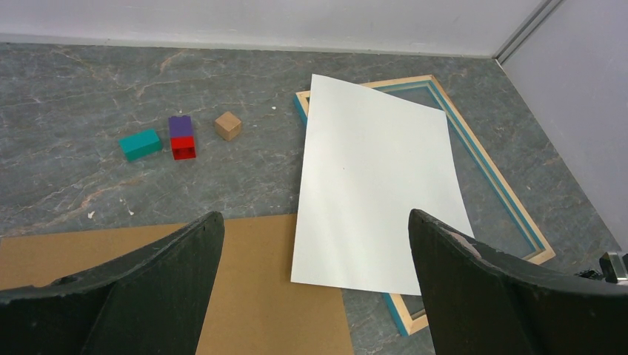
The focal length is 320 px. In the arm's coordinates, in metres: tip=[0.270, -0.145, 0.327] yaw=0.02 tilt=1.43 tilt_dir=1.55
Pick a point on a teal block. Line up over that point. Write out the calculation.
Teal block: pixel (140, 144)
Spot straight below the gripper: (255, 316)
Gap right in the image ≈ -0.186 m
Gap up in the image ≈ 0.219 m
Image right, in the arm's axes = (cos(yaw), sin(yaw)) = (cos(0.02), sin(0.02)) = (1.000, 0.020)
Image up, in the arm's axes = (-sin(yaw), cos(yaw)) = (-0.020, 1.000)
Move = gap right · image right + gap up · image up = -0.186 · (1.000, 0.020) + 0.219 · (-0.020, 1.000) = (-0.190, 0.215) m
Target = tip + move = (0.270, -0.145) + (-0.190, 0.215) = (0.080, 0.070) m
Distance to move = √((-0.190)² + 0.215²) = 0.287 m
Already lined up (within 0.02 m)? 0.287 ≥ 0.02, so no
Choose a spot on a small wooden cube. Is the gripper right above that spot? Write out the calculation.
Small wooden cube: pixel (227, 123)
Spot straight below the gripper: (255, 316)
Gap right in the image ≈ -0.072 m
Gap up in the image ≈ 0.275 m
Image right, in the arm's axes = (cos(yaw), sin(yaw)) = (cos(0.02), sin(0.02)) = (1.000, 0.020)
Image up, in the arm's axes = (-sin(yaw), cos(yaw)) = (-0.020, 1.000)
Move = gap right · image right + gap up · image up = -0.072 · (1.000, 0.020) + 0.275 · (-0.020, 1.000) = (-0.077, 0.274) m
Target = tip + move = (0.270, -0.145) + (-0.077, 0.274) = (0.193, 0.129) m
Distance to move = √((-0.077)² + 0.274²) = 0.285 m
Lined up (within 0.02 m)? 0.285 ≥ 0.02, so no
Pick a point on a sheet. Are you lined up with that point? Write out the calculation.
Sheet: pixel (380, 170)
Spot straight below the gripper: (255, 316)
Gap right in the image ≈ 0.198 m
Gap up in the image ≈ 0.247 m
Image right, in the arm's axes = (cos(yaw), sin(yaw)) = (cos(0.02), sin(0.02)) = (1.000, 0.020)
Image up, in the arm's axes = (-sin(yaw), cos(yaw)) = (-0.020, 1.000)
Move = gap right · image right + gap up · image up = 0.198 · (1.000, 0.020) + 0.247 · (-0.020, 1.000) = (0.193, 0.251) m
Target = tip + move = (0.270, -0.145) + (0.193, 0.251) = (0.463, 0.106) m
Distance to move = √(0.193² + 0.251²) = 0.317 m
Lined up (within 0.02 m)? 0.317 ≥ 0.02, so no
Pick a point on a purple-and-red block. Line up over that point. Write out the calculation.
Purple-and-red block: pixel (179, 123)
Spot straight below the gripper: (255, 316)
Gap right in the image ≈ -0.140 m
Gap up in the image ≈ 0.260 m
Image right, in the arm's axes = (cos(yaw), sin(yaw)) = (cos(0.02), sin(0.02)) = (1.000, 0.020)
Image up, in the arm's axes = (-sin(yaw), cos(yaw)) = (-0.020, 1.000)
Move = gap right · image right + gap up · image up = -0.140 · (1.000, 0.020) + 0.260 · (-0.020, 1.000) = (-0.145, 0.257) m
Target = tip + move = (0.270, -0.145) + (-0.145, 0.257) = (0.125, 0.112) m
Distance to move = √((-0.145)² + 0.257²) = 0.295 m
Already lined up (within 0.02 m)? 0.295 ≥ 0.02, so no
